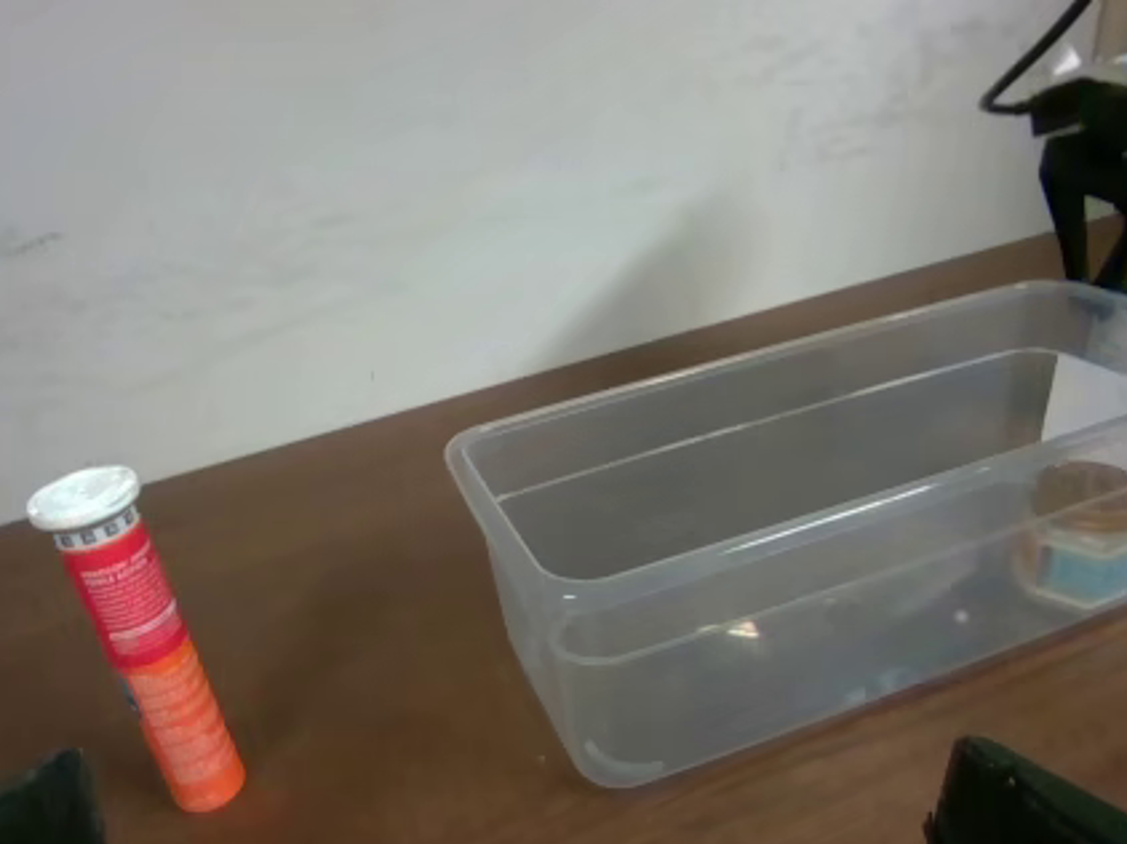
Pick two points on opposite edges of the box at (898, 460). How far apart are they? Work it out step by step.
True size: about 15.8 cm
Endpoints: (852, 326), (969, 664)
Size in the image = sqrt((969 - 852)^2 + (664 - 326)^2) = 358 px
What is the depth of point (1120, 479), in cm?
32.4
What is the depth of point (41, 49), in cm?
49.7
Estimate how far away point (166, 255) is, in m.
0.565
